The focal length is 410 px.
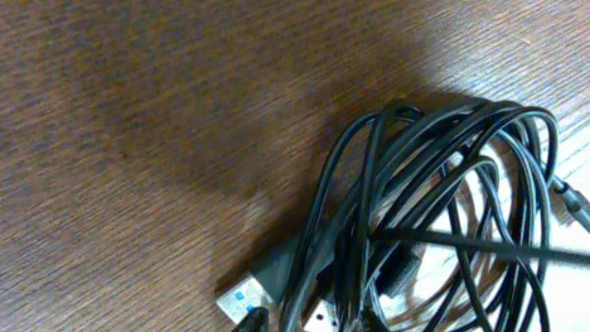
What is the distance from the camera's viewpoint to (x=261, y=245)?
12.2 cm

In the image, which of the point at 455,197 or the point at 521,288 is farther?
the point at 521,288

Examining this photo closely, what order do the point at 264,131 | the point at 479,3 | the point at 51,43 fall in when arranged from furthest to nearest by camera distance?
1. the point at 479,3
2. the point at 264,131
3. the point at 51,43

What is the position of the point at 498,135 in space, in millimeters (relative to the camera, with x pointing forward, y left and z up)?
(149, -76, 11)

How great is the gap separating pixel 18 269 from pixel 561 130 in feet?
0.67

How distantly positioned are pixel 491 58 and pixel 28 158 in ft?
0.48

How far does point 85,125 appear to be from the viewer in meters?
0.10

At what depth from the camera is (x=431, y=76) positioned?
0.14 m

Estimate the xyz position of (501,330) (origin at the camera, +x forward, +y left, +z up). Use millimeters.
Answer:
(172, -91, -73)

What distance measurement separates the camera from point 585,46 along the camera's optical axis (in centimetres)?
17.2

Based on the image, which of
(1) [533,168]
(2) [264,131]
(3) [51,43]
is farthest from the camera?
(1) [533,168]

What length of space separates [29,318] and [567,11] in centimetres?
21.1

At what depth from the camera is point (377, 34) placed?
126 millimetres

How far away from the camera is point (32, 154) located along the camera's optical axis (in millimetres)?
94

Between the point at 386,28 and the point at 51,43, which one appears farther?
the point at 386,28

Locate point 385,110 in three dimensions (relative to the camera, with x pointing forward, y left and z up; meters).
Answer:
(0.128, -0.028, 0.017)

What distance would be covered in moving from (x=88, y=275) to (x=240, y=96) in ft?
0.19

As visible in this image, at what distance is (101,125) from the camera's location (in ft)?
0.32

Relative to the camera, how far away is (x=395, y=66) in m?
0.13

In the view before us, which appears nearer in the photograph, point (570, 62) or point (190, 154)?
point (190, 154)

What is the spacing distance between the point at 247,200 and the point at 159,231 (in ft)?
0.08

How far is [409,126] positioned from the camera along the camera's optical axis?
0.13 metres

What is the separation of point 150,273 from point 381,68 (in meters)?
0.09
